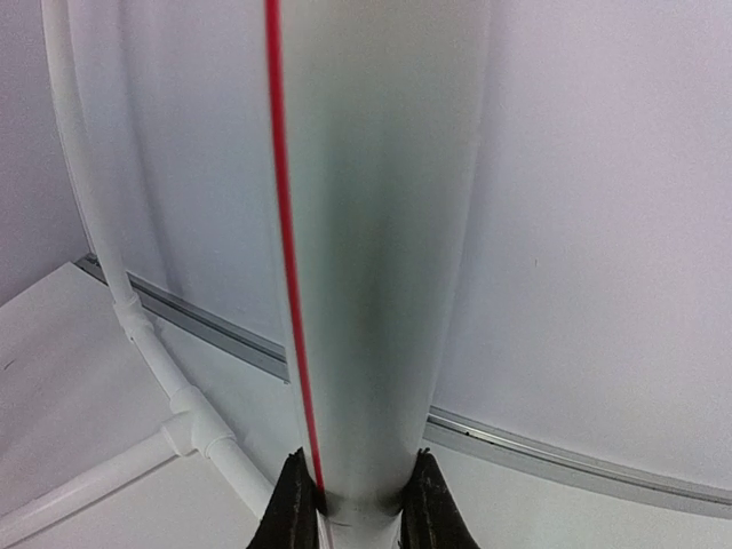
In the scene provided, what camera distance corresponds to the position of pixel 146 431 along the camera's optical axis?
0.315m

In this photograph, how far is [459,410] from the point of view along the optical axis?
0.350 metres

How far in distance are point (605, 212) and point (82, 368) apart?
20.42 inches

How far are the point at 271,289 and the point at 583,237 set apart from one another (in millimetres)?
289

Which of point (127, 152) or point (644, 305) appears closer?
point (644, 305)

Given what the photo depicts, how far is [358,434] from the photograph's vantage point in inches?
2.37

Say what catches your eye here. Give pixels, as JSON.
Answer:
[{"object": "upright pipe", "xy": [378, 229]}]

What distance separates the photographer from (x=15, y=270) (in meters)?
0.466

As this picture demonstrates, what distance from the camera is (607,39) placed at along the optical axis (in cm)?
16.6

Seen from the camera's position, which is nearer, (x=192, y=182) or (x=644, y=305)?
(x=644, y=305)

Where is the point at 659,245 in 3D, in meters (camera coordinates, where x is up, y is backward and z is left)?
(0.019, -0.205, -0.196)

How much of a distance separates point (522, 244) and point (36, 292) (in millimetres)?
658

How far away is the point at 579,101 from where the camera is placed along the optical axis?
0.633 feet

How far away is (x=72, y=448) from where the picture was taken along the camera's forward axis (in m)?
0.284

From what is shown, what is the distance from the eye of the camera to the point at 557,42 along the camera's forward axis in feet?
0.597

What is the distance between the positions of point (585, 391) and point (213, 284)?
398mm

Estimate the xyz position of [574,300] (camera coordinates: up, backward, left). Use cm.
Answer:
(-1.8, -25.2, -15.5)

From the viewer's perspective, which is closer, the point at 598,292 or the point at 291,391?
the point at 598,292
